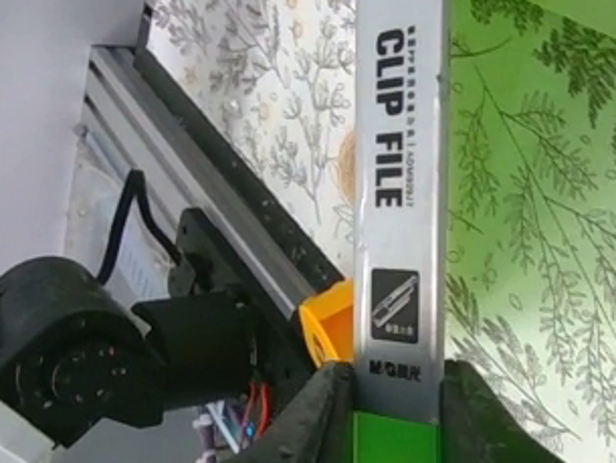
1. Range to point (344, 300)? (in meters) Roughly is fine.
0.40 meters.
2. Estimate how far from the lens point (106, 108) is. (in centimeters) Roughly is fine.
70 centimeters.
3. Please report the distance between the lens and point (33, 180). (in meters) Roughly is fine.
0.76 meters.
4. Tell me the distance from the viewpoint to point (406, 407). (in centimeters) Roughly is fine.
14 centimeters.
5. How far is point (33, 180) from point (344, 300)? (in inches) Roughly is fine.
17 inches.
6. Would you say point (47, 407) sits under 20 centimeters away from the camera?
No.
